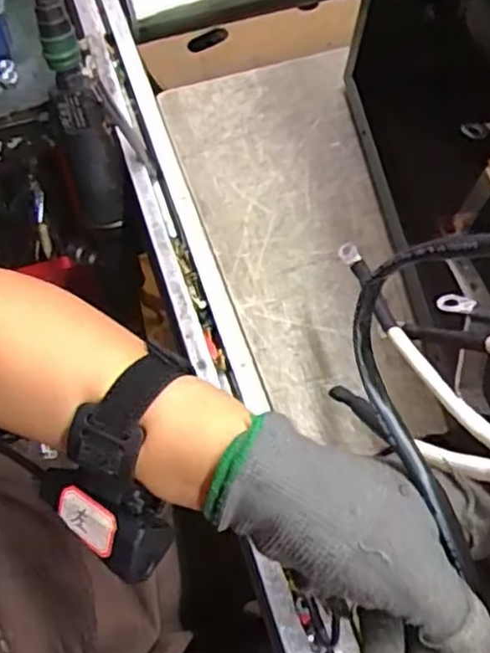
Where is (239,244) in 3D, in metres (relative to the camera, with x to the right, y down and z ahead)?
(-0.005, -0.060, 0.483)

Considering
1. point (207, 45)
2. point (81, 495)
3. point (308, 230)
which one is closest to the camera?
point (81, 495)

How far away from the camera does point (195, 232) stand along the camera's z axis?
0.493 m

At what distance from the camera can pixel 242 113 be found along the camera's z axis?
0.535 meters

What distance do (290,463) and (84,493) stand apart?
113mm

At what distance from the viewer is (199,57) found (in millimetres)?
824

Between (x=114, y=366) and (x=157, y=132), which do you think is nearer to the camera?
(x=114, y=366)

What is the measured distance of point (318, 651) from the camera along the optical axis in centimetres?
38.0

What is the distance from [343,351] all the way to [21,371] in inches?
8.95

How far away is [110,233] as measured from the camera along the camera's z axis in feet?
1.827

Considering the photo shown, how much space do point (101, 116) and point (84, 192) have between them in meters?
0.082

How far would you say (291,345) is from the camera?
0.453 meters

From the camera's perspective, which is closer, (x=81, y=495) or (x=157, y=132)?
(x=81, y=495)

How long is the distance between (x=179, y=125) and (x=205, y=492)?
1.121ft

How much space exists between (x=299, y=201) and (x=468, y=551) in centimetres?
29.5

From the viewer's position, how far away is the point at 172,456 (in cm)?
29.0

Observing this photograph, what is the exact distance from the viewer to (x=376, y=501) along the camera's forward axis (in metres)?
0.261

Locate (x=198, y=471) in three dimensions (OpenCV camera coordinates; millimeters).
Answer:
(-20, 62, 287)

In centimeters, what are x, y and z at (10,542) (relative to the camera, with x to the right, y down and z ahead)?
(-16.8, 15.5, 46.8)

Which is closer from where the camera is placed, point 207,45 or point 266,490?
point 266,490

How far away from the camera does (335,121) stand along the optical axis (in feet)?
1.769

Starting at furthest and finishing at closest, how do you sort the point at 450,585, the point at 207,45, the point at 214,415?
the point at 207,45 → the point at 214,415 → the point at 450,585

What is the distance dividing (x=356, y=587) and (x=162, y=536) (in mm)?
108
